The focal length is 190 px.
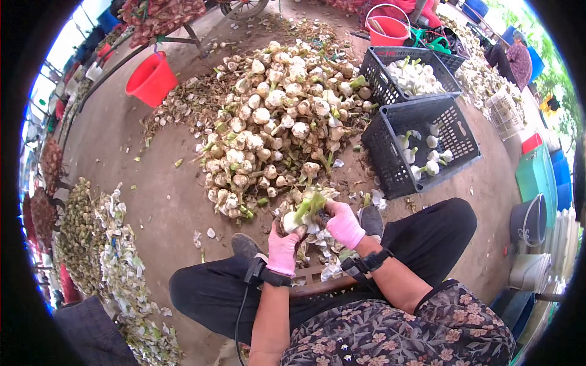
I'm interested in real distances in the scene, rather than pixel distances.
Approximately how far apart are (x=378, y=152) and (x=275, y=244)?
1.720 ft

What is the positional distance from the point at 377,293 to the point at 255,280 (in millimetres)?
263

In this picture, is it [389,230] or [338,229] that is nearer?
[338,229]

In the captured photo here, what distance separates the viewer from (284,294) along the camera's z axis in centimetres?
32.5

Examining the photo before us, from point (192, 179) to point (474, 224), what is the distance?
3.246 feet

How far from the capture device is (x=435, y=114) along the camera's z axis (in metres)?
0.671

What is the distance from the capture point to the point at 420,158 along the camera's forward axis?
72.5cm

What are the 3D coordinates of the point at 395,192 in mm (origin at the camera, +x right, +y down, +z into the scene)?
(333, 45, 625)

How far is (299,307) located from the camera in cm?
36.9

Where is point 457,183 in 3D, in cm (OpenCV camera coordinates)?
(77.9, 1.7, 71.1)

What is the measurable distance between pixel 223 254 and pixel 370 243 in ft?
1.886

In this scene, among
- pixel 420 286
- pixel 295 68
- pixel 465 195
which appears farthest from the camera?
pixel 465 195

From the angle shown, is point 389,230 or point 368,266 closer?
point 368,266

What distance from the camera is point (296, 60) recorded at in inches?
26.48

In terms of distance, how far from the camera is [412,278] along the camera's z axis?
0.942 ft

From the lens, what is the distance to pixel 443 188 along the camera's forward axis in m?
0.712

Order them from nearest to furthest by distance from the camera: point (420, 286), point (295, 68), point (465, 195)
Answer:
point (420, 286) → point (295, 68) → point (465, 195)

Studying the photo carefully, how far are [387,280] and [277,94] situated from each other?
63.5 cm

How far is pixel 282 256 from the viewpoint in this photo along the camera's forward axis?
13.65 inches

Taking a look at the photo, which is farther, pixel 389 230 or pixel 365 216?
pixel 365 216

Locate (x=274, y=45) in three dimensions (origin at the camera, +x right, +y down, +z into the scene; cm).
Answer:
(-11.8, -54.8, 61.3)

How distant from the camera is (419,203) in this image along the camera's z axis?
2.271 ft

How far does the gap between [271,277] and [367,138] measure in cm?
62.2
